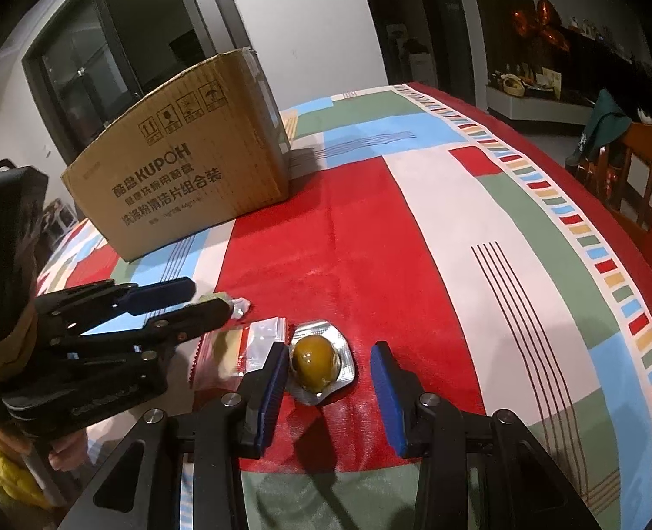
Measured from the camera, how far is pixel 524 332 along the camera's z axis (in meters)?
0.107

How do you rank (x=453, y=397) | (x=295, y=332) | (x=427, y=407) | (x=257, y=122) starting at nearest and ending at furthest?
(x=427, y=407) < (x=453, y=397) < (x=295, y=332) < (x=257, y=122)

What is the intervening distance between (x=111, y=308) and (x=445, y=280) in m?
0.210

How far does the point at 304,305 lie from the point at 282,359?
6.0 centimetres

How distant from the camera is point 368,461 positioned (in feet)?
0.301

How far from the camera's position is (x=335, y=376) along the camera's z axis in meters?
0.116

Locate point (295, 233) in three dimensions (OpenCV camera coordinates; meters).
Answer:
(-0.024, -0.025, 0.211)

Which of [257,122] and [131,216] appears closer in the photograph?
[257,122]

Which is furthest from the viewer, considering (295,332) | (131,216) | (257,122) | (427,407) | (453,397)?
(131,216)

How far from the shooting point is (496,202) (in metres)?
0.174

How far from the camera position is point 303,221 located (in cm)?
21.8

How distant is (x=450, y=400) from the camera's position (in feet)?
0.328

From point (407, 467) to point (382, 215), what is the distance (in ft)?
0.545

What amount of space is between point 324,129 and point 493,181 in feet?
0.893

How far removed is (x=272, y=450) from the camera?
105 millimetres

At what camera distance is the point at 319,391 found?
0.378 feet

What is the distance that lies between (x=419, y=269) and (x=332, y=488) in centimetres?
12.8

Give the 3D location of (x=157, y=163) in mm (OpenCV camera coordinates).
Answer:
(-150, -92, 193)

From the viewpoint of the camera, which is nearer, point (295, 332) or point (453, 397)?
point (453, 397)

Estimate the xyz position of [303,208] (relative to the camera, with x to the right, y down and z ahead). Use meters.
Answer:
(-0.020, -0.050, 0.233)

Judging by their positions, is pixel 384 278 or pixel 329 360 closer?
pixel 329 360

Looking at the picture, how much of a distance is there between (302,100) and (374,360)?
1390 millimetres

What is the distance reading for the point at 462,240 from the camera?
0.159 meters
